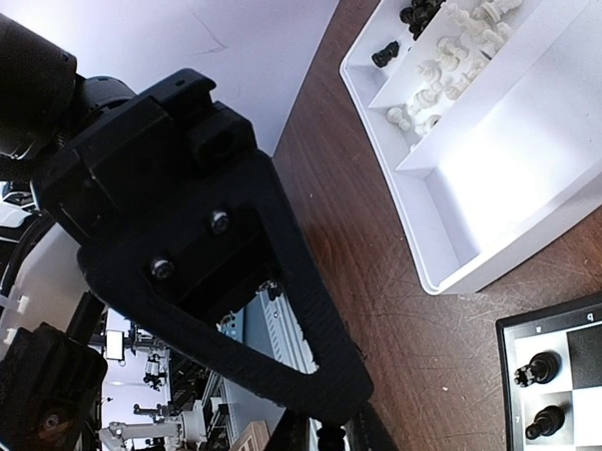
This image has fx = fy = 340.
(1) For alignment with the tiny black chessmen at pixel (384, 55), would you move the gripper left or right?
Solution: Right.
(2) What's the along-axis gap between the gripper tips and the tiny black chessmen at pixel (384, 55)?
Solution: About 11.9 inches.
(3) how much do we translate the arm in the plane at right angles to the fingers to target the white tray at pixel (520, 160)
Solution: Right by 4.9 inches, then up by 2.2 inches.
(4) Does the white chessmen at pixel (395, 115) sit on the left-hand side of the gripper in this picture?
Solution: No.
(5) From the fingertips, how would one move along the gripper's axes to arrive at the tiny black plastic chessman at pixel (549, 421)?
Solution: Right by 4.5 inches, then down by 2.1 inches, then forward by 0.8 inches.
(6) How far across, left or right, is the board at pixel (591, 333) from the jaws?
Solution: Right by 5.1 inches.
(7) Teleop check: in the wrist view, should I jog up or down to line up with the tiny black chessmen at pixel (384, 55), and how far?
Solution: Up by 5.3 inches.
